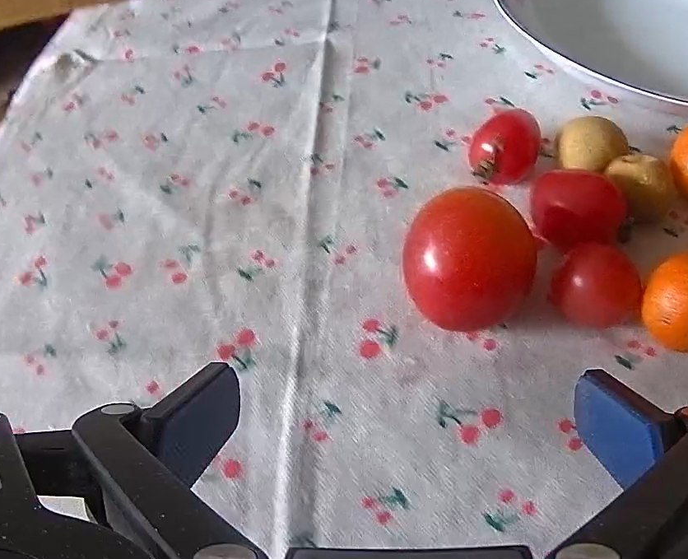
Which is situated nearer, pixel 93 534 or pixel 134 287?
pixel 93 534

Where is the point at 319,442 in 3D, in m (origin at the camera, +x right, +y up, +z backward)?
(-0.008, -0.049, -0.179)

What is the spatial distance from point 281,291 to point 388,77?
0.125 metres

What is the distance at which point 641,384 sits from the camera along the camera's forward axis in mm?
174

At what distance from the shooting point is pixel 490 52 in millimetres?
282

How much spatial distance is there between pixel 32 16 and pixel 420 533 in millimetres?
426

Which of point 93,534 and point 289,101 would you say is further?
point 289,101

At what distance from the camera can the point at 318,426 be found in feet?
0.599

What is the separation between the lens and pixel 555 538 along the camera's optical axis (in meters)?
0.153

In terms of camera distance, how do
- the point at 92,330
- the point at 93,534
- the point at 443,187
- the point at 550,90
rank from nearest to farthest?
the point at 93,534 → the point at 92,330 → the point at 443,187 → the point at 550,90

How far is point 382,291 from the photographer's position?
0.208m

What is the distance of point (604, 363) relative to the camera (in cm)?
18.0

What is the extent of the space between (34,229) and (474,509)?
0.209 meters

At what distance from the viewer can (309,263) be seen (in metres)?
0.219

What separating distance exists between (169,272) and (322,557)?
17.5cm

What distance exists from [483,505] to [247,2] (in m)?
0.309

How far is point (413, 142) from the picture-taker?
0.819 feet

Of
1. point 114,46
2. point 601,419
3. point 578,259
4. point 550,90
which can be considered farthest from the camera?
point 114,46

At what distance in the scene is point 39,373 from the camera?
203mm

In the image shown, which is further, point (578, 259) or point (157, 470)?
point (578, 259)

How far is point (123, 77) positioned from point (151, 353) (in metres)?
0.176

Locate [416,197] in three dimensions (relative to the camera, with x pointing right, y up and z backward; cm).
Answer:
(2.8, 3.1, -23.1)

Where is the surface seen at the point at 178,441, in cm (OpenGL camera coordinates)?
(-3.2, -3.1, -11.3)
